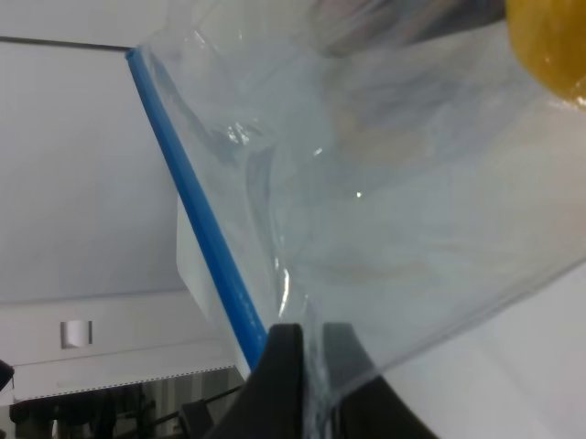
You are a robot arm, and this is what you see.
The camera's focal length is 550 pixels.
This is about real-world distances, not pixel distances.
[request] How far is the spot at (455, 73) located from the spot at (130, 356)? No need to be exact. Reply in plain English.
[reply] Straight-line distance, the spot at (455, 73) to the spot at (130, 356): 894 mm.
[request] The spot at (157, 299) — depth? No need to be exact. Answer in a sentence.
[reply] In camera coordinates, the spot at (157, 299) has a depth of 989 mm.
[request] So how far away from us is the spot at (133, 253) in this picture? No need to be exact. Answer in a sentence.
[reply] In camera coordinates, the spot at (133, 253) has a depth of 915 mm.
